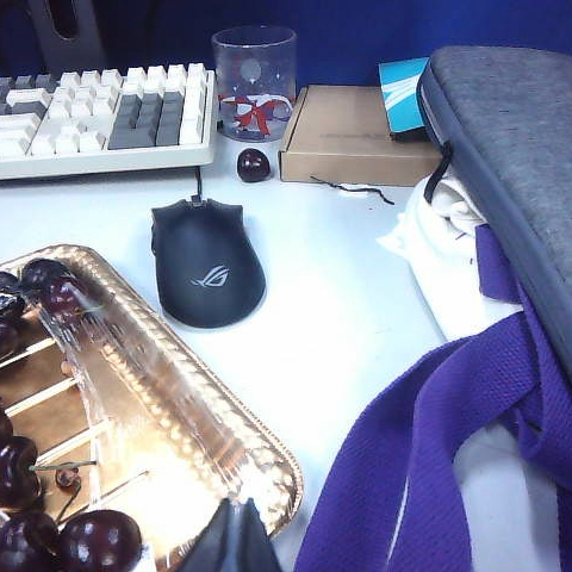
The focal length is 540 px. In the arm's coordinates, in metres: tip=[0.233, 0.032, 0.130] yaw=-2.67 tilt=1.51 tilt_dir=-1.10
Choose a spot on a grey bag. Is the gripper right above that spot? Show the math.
Grey bag: at (566, 238)
Spot straight below the gripper: below the picture
Error right in the picture: about 0.119 m
Error up in the picture: about 0.139 m
Picture right, in the arm's axes = (cos(yaw), sin(yaw)) = (cos(-2.67), sin(-2.67)) = (-0.891, -0.454)
Picture up, in the arm's axes = (-sin(yaw), cos(yaw)) = (0.454, -0.891)
Move = error right * picture right + error up * picture up = 0.119 * (-0.891, -0.454) + 0.139 * (0.454, -0.891) = (-0.043, -0.178) m
Goal = tip + move = (0.233, 0.032) + (-0.043, -0.178) = (0.190, -0.146) m
Distance to move = sqrt((-0.043)^2 + (-0.178)^2) = 0.183 m
Lined up (within 0.02 m)? 0.183 >= 0.02, so no
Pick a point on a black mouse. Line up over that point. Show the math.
Black mouse: at (206, 260)
Spot straight below the gripper: below the picture
Error right in the picture: about -0.045 m
Error up in the picture: about 0.209 m
Picture right, in the arm's axes = (cos(yaw), sin(yaw)) = (cos(-2.67), sin(-2.67)) = (-0.891, -0.454)
Picture up, in the arm's axes = (-sin(yaw), cos(yaw)) = (0.454, -0.891)
Move = error right * picture right + error up * picture up = -0.045 * (-0.891, -0.454) + 0.209 * (0.454, -0.891) = (0.135, -0.166) m
Goal = tip + move = (0.233, 0.032) + (0.135, -0.166) = (0.368, -0.134) m
Distance to move = sqrt(0.135^2 + (-0.166)^2) = 0.214 m
Lined up before moving (within 0.02 m)? 0.214 >= 0.02, so no
